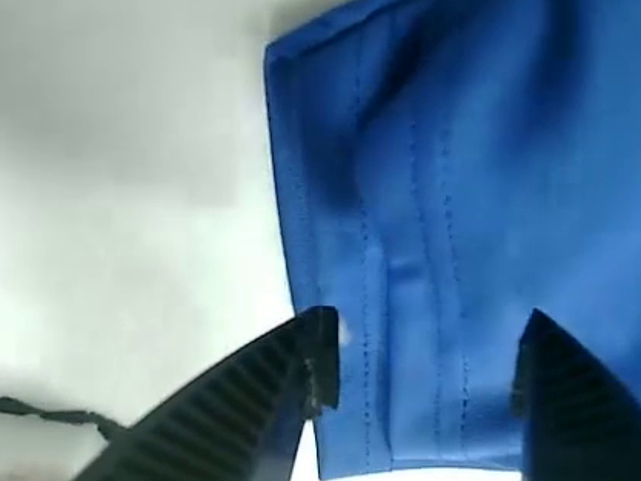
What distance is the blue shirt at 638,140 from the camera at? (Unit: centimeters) 12.4 centimetres
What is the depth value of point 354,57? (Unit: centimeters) 12.5 centimetres
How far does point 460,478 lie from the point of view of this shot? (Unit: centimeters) 17.7 centimetres
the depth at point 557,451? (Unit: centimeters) 8.9 centimetres
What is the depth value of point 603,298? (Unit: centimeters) 14.0 centimetres
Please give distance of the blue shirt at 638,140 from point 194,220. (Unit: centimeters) 9.0 centimetres
